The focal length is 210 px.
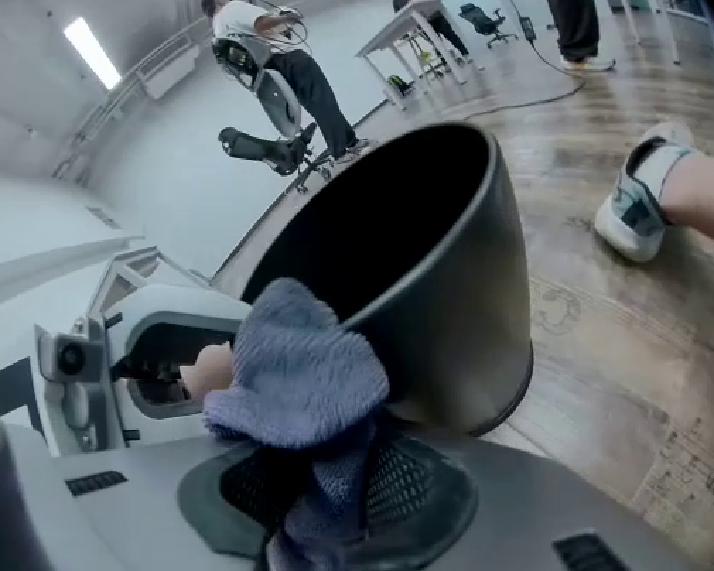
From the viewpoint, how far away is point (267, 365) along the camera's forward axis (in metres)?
0.073

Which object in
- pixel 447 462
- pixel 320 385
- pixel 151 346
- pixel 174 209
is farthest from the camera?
pixel 174 209

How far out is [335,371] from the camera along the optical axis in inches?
2.90

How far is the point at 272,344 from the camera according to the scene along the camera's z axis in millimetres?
76

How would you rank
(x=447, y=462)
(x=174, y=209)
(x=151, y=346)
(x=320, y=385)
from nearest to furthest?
(x=447, y=462) < (x=320, y=385) < (x=151, y=346) < (x=174, y=209)

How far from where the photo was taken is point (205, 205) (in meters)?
2.709

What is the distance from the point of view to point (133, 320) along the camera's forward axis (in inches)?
3.33

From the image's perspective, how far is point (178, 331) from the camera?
0.102m

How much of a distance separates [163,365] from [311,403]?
0.134m

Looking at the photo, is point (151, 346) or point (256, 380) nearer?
point (256, 380)

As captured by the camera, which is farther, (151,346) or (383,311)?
(151,346)

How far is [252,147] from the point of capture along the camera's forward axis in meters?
1.750

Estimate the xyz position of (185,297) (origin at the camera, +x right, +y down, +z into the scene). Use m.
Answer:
(-0.102, 0.005, 0.105)

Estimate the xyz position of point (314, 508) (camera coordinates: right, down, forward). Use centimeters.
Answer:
(-1.7, 10.4, 6.8)

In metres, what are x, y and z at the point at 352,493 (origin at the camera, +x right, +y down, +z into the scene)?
(0.001, 0.092, 0.070)

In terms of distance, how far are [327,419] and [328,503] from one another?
0.165 ft

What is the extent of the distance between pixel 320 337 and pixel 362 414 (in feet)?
0.110

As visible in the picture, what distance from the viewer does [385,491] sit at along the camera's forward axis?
0.067 meters

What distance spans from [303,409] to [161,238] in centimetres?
391.2

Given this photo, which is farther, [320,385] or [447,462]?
[320,385]

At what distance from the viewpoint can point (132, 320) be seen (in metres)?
0.084

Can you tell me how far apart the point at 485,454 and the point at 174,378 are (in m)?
0.212

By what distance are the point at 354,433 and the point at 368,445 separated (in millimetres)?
11
